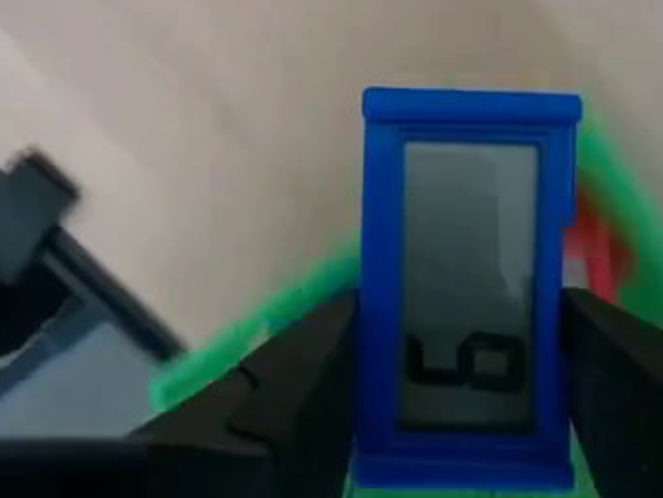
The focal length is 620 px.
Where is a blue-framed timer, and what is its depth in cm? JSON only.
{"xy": [467, 149], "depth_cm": 9.8}
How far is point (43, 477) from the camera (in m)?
0.04
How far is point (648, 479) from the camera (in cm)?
7.5
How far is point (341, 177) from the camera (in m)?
0.22
